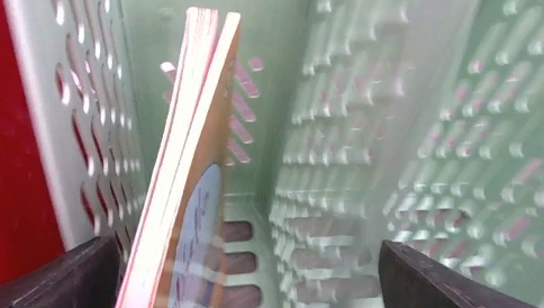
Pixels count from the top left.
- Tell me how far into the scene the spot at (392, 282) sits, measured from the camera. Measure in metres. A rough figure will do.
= 0.14
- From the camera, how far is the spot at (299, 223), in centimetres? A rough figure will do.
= 25
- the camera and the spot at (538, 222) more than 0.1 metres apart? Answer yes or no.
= Yes
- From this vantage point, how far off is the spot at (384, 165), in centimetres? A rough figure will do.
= 14
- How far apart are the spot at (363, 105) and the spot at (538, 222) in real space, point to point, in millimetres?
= 91
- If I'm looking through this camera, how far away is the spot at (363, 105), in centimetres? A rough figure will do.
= 16
